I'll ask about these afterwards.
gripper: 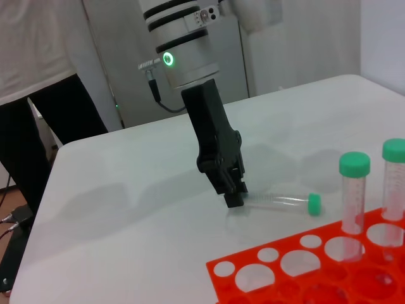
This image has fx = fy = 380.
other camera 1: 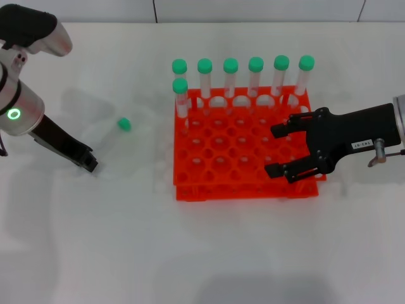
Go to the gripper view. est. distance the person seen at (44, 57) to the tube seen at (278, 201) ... 90.6 cm.
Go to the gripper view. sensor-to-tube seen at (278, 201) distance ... 47.1 cm.
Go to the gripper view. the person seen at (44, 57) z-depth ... 110.7 cm.
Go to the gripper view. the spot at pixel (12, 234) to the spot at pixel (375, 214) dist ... 181.4 cm.
